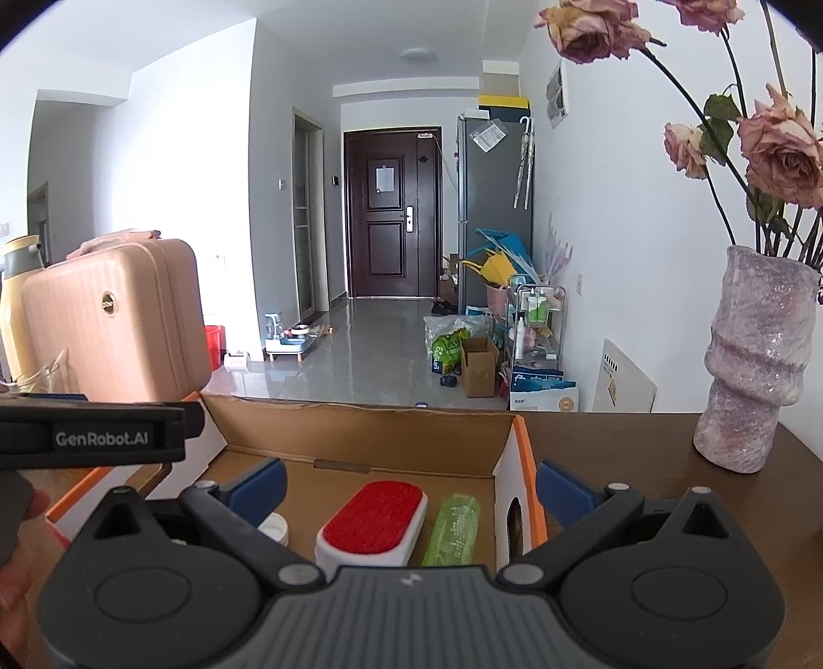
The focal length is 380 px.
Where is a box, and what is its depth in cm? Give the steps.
Location: (478, 354)
Edges: (462, 368), (496, 366)
Size in the image = sqrt((496 - 462)**2 + (368 - 366)**2) = 34 px
Real size ~ 19.2 cm
Distance from the camera = focal length * real size / size in the image = 380 * 19.2 / 34 = 214.6 cm
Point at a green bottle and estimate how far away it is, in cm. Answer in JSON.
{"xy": [450, 544], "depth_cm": 23.6}
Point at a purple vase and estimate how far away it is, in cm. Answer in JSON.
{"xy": [727, 433], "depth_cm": 31.4}
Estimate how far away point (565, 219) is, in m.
1.769
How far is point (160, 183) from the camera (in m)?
2.252
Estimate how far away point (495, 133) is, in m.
2.361
